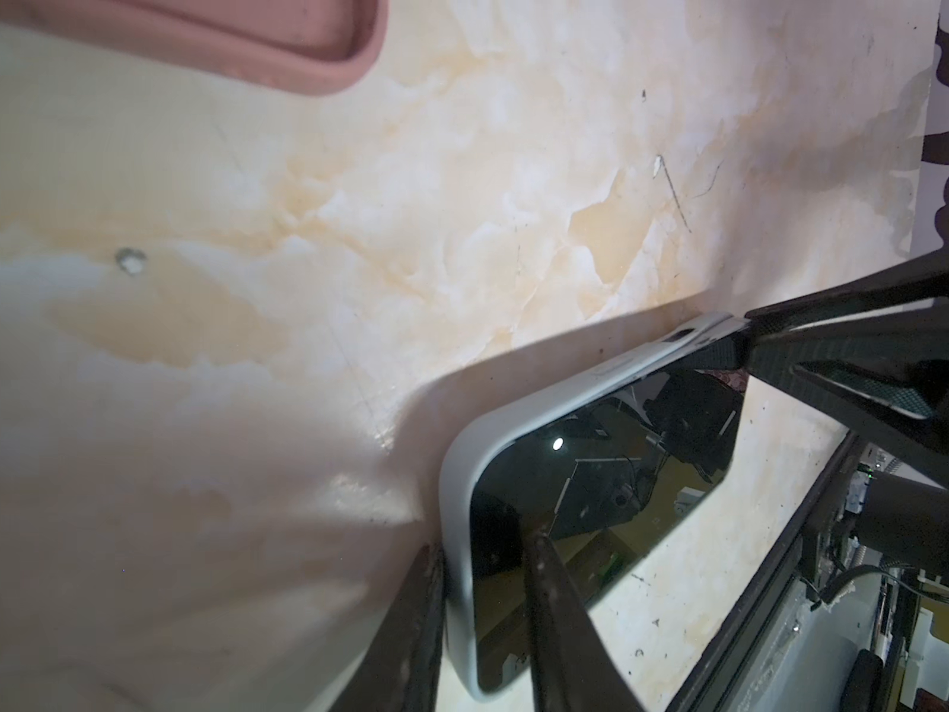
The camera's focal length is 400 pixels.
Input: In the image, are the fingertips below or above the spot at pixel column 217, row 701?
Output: above
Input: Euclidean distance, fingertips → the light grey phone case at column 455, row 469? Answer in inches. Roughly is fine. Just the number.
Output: 1
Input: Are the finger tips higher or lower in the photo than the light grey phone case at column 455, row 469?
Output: lower
